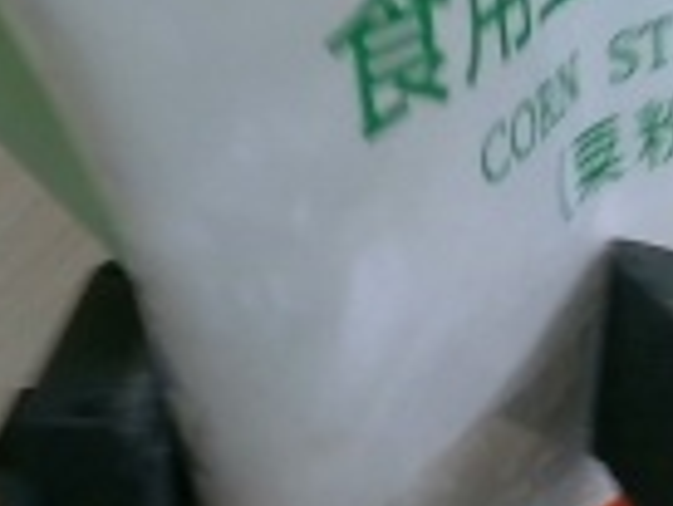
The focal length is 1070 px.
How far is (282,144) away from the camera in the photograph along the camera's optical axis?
0.075 m

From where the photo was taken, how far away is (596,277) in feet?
0.306

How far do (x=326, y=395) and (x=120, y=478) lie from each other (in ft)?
0.058

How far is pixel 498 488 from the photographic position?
0.309 ft

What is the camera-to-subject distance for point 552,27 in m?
0.082

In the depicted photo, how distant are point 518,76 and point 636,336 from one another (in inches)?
0.95

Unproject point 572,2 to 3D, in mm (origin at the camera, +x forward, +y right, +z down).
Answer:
(87, 19, -20)

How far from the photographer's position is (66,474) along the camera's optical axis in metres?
0.072

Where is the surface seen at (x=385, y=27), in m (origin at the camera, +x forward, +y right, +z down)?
(0.075, 0.003, -0.016)

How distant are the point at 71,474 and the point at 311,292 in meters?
0.022

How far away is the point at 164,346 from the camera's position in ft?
0.258

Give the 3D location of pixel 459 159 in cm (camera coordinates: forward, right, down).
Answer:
(8.2, 0.9, -0.7)

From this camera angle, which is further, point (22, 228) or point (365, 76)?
point (22, 228)

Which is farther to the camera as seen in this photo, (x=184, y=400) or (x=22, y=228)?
(x=22, y=228)

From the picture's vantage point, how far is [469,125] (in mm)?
81

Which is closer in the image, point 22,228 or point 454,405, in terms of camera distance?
point 454,405

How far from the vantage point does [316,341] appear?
0.265 ft

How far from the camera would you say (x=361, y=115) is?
77mm
